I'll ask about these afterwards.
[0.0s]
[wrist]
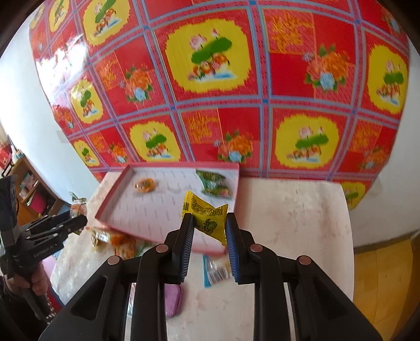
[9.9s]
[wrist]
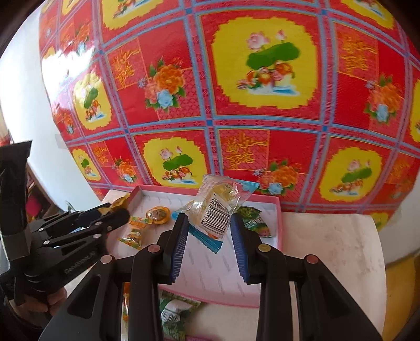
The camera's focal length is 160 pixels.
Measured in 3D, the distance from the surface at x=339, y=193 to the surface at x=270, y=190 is 5.0 in.
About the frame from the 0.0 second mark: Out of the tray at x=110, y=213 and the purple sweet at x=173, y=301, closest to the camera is the purple sweet.
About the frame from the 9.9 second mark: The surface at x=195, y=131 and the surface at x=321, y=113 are 6.5 in apart.
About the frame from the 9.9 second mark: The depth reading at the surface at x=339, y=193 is 8.0 in.
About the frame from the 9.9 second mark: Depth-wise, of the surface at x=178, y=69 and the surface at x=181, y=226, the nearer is the surface at x=181, y=226.
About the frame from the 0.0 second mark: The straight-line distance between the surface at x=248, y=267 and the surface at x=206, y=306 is 6.5 in.
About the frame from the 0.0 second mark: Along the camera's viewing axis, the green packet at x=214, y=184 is 11.0 in out.
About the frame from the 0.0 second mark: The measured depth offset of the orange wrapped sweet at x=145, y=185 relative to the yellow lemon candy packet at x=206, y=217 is 8.4 in.
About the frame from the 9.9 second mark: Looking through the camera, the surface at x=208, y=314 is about 5.8 in away.
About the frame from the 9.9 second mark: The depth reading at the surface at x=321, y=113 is 5.7 in.
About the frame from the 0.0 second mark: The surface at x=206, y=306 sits 6.5 in from the camera.
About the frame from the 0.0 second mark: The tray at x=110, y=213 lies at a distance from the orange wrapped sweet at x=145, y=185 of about 4.4 in.
